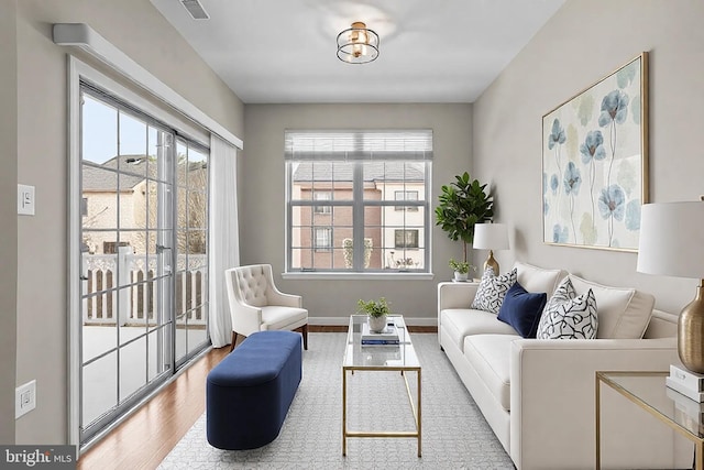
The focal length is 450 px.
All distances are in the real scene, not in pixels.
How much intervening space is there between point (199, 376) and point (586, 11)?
389 centimetres

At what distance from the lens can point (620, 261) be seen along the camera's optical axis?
2586mm

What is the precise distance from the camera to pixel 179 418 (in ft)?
9.43

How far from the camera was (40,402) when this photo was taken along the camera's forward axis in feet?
6.82

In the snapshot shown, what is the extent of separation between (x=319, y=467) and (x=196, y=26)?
3213 millimetres

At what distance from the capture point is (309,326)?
5.49m

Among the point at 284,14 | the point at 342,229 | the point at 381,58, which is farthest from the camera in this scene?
the point at 342,229

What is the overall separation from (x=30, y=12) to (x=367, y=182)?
408 centimetres

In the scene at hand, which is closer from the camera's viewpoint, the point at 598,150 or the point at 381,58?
the point at 598,150

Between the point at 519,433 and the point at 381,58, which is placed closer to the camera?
the point at 519,433

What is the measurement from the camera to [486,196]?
505 centimetres

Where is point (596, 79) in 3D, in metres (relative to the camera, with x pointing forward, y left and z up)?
(2.80, -1.53, 0.97)

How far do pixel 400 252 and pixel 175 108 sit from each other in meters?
3.27

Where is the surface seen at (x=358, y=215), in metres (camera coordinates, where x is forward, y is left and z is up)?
(5.71, -0.08, 0.25)

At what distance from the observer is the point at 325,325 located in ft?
18.2

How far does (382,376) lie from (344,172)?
2.89 m

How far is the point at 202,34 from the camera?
3.61 metres

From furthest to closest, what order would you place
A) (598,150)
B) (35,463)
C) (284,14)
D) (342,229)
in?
(342,229) → (284,14) → (598,150) → (35,463)

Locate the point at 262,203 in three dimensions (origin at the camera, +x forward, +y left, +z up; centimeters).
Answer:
(559, 112, 40)

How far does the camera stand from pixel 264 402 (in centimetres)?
241

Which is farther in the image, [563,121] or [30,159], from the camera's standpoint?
[563,121]

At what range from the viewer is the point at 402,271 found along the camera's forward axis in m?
5.72

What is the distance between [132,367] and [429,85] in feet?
12.8
